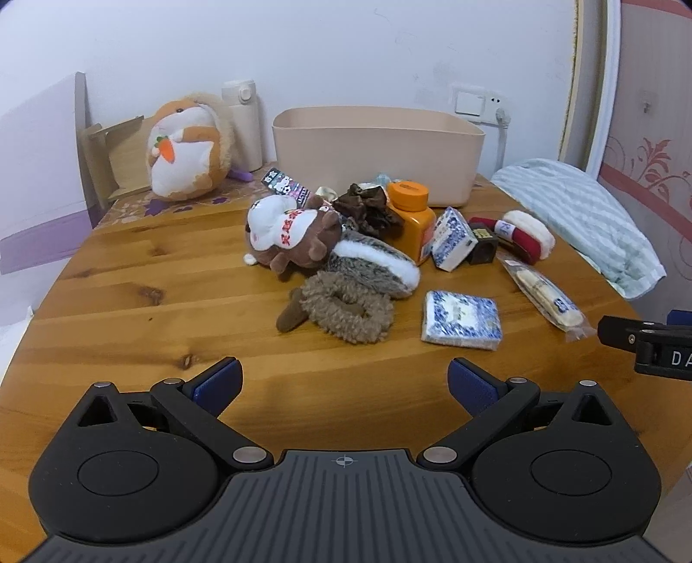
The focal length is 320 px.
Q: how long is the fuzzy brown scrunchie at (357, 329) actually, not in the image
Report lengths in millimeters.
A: About 77 mm.
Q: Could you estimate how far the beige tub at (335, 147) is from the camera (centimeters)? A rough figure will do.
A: About 37 cm.
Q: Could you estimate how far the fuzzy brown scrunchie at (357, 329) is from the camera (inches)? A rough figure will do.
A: About 10 in.
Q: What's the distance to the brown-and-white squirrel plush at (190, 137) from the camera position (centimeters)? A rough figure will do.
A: About 41 cm.
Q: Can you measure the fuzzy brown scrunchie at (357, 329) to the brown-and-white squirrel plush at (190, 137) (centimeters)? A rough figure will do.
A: About 39 cm.
